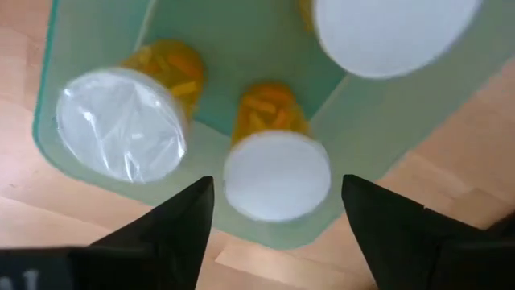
hand move to the white-capped amber bottle at 277,176 = left: 0.2 centimeters, up: 0.6 centimeters and back: 0.1 centimeters
